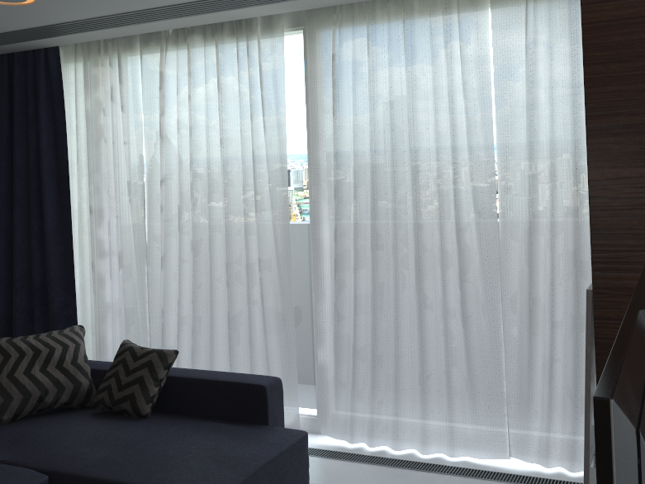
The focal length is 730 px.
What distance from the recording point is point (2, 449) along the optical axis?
3717 millimetres

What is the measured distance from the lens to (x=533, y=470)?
3.88m

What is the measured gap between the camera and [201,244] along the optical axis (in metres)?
4.79

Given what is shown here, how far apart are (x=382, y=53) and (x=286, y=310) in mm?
1658

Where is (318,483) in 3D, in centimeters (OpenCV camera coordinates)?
(-2, 123, 387)

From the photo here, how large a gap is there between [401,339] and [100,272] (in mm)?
2256

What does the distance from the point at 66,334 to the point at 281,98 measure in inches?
73.5

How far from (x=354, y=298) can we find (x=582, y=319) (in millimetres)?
1266

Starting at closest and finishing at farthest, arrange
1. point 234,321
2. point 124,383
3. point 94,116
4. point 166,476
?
1. point 166,476
2. point 124,383
3. point 234,321
4. point 94,116

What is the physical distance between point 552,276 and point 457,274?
520 mm

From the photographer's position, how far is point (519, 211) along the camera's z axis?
151 inches

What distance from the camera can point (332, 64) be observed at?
4144mm

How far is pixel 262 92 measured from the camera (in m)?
4.45

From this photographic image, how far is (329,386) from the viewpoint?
4411 mm

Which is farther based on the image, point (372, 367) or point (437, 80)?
point (372, 367)

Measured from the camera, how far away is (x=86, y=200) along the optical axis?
17.2ft

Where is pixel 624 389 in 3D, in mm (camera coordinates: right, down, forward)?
(365, 178, 886)

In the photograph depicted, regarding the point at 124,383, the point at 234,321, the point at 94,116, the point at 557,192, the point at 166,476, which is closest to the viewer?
the point at 166,476

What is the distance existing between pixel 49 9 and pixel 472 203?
2.57m

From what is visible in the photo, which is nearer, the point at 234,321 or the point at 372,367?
the point at 372,367

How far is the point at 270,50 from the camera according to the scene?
4.44 meters

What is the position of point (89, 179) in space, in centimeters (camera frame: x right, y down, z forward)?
(-161, -44, 511)

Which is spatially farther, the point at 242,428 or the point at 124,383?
the point at 124,383
